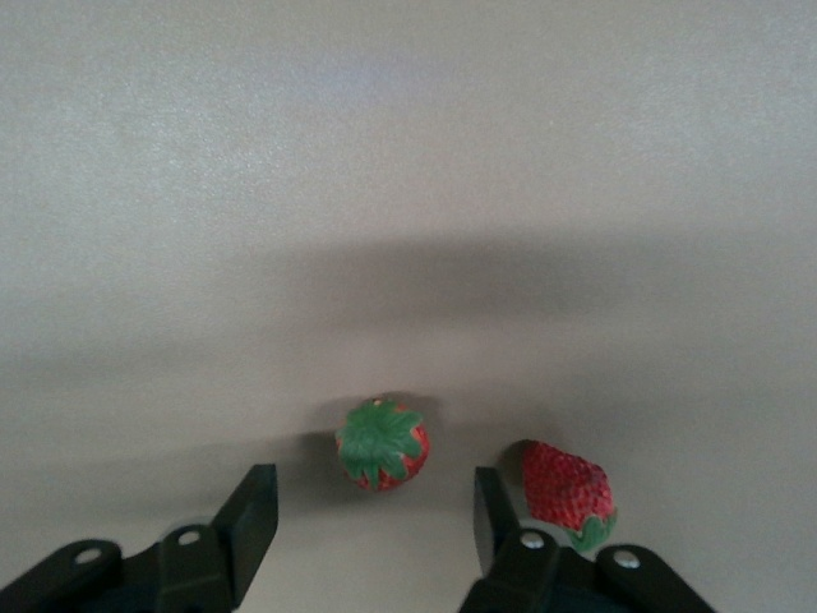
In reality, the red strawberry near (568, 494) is 2.6 cm wide.
